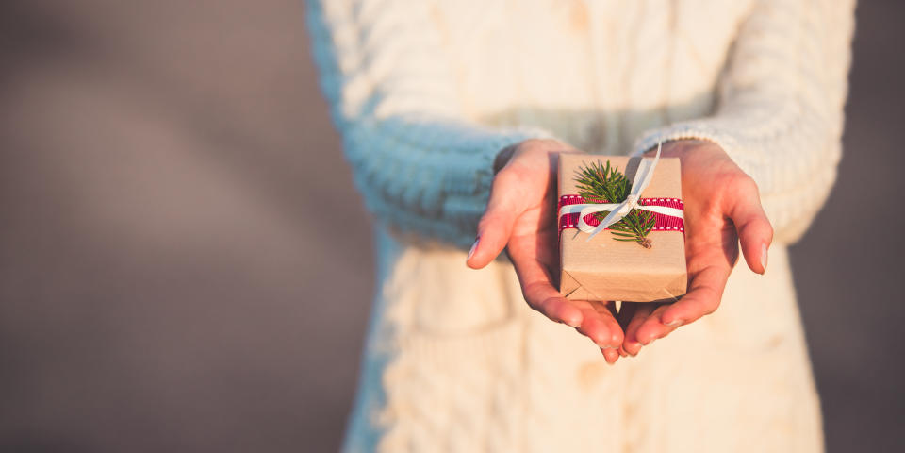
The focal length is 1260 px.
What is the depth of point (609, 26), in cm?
93.4
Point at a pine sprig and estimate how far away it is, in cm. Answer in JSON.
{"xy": [615, 192], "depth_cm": 77.8}
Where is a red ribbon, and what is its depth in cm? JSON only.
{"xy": [593, 220], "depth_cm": 76.5}
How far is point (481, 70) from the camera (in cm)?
94.6
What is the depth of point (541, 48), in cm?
94.0
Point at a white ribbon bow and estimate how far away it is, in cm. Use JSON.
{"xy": [624, 205], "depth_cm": 76.5}
